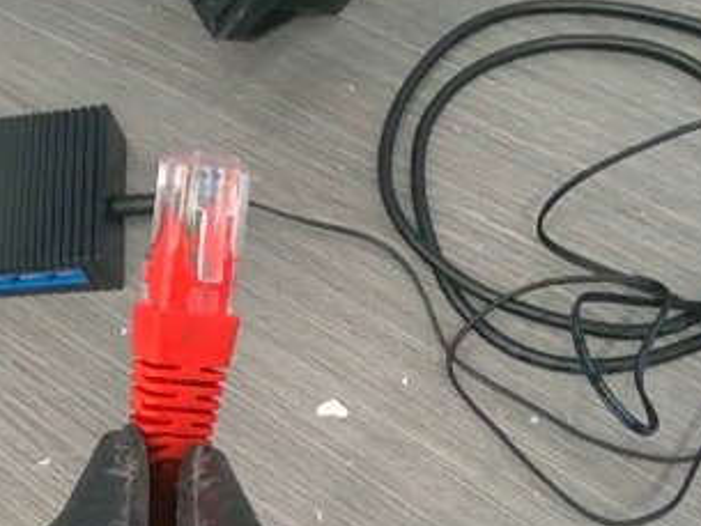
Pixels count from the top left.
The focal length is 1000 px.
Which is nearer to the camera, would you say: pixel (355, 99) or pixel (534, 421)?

Pixel (534, 421)

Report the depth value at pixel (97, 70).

Approximately 41.2 centimetres

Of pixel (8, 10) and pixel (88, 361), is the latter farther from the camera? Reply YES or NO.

NO

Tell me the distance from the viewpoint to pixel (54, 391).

Approximately 35.4 centimetres

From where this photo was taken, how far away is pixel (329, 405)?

Approximately 34.9 centimetres

